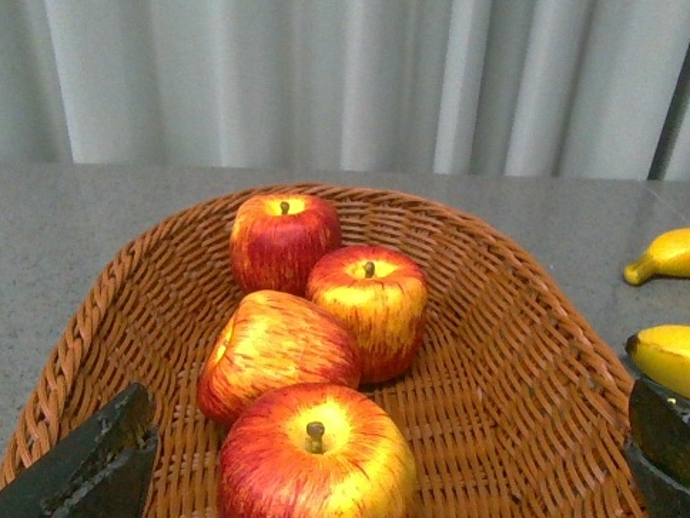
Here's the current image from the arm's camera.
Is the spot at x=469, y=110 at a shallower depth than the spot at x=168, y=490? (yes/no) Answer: no
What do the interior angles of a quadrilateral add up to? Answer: The interior angles of a quadrilateral add up to 360 degrees.
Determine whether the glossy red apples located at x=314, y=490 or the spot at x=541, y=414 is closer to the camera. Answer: the glossy red apples located at x=314, y=490
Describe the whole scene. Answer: A woven basket holding four red and yellow apples sits on a grey speckled surface. Two yellow fruits that look like bananas are partly visible at the right edge, and a pale curtain hangs in the background. Dark gripper fingers show at the lower left and right.
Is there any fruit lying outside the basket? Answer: Yes, on the right side.
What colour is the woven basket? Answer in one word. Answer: Brown
